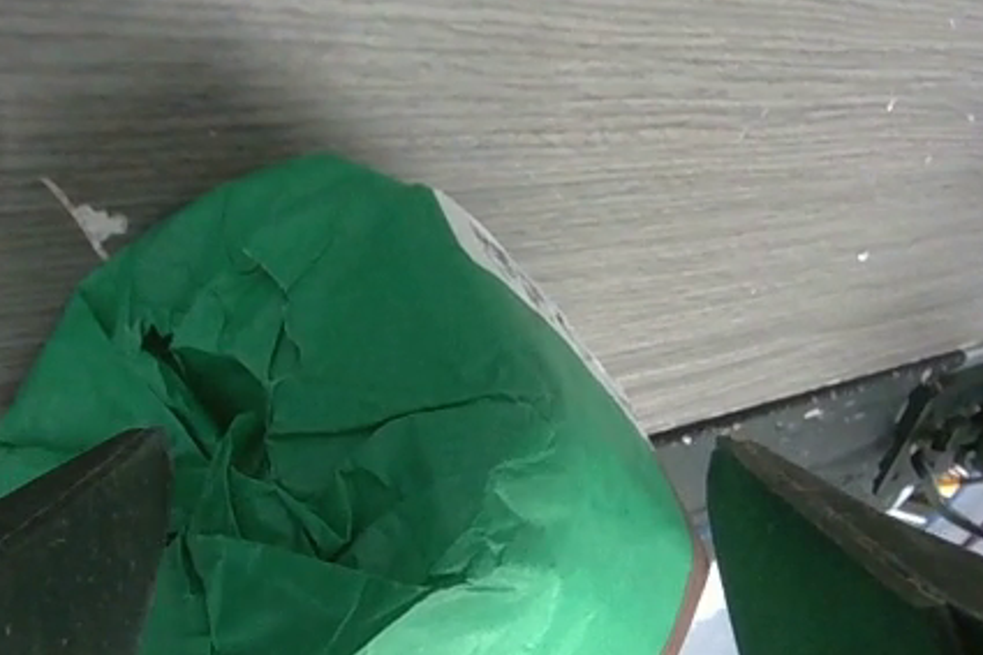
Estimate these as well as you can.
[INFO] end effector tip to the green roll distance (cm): 2
